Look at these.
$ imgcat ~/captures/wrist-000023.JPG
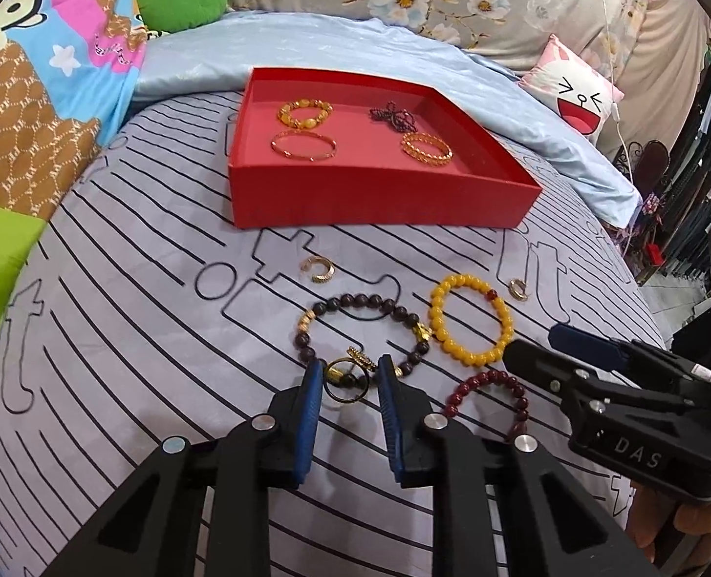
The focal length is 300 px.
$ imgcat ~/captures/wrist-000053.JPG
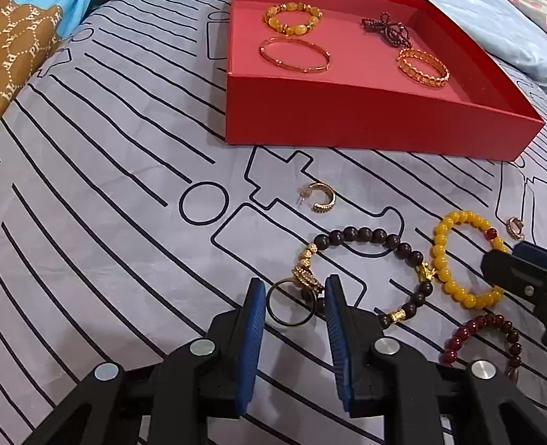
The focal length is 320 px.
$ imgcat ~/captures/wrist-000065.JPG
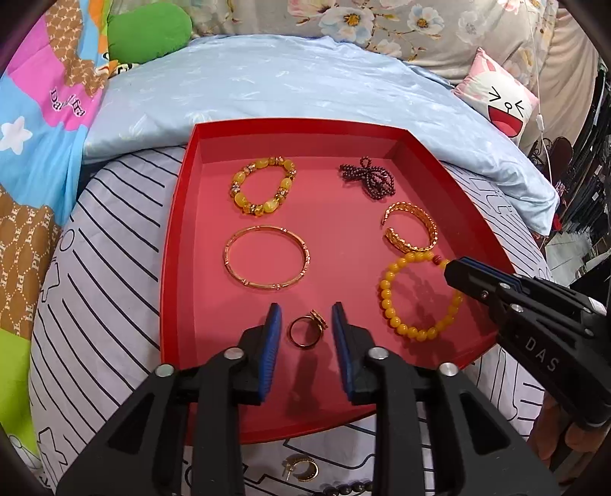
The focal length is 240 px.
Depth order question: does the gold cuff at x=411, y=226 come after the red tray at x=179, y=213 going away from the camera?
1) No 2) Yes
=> 2) Yes
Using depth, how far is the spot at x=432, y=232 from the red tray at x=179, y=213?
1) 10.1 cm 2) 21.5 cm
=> 2) 21.5 cm
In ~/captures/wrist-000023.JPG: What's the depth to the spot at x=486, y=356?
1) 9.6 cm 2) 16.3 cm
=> 2) 16.3 cm
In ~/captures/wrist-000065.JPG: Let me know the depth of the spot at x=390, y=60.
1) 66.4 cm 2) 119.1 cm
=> 1) 66.4 cm
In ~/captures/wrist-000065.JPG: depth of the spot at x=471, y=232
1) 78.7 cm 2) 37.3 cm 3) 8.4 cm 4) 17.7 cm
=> 4) 17.7 cm
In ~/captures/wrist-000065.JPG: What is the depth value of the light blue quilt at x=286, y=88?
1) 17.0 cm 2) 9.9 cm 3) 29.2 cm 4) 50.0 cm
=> 3) 29.2 cm
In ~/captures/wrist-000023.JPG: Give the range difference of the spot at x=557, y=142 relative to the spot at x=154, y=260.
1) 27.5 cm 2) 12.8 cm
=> 1) 27.5 cm
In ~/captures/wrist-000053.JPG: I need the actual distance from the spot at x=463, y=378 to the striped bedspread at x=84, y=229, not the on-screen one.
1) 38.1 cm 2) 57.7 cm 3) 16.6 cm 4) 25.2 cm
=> 3) 16.6 cm
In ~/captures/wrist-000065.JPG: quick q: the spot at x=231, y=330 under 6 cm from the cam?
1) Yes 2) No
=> 2) No
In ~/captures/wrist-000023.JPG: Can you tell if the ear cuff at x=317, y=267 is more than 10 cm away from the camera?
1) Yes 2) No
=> 1) Yes
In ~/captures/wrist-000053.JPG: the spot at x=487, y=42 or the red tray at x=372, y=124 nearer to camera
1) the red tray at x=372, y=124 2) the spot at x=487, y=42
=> 1) the red tray at x=372, y=124
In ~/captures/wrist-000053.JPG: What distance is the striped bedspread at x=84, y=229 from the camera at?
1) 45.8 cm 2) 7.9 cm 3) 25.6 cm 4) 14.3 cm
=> 4) 14.3 cm
